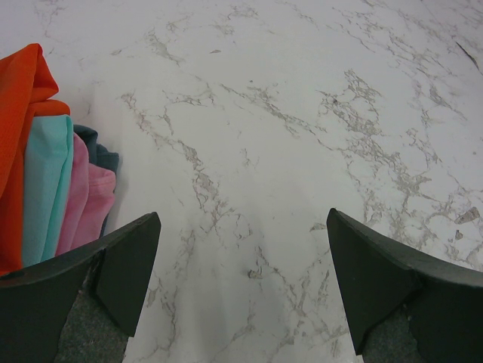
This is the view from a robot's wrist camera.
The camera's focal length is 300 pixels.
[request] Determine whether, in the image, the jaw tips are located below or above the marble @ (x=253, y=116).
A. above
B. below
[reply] B
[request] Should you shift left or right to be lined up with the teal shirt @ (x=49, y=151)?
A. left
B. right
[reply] A
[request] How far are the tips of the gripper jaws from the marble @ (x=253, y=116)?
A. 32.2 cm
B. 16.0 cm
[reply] B
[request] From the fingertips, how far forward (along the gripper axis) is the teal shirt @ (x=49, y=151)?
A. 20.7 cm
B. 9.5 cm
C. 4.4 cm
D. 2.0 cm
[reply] C
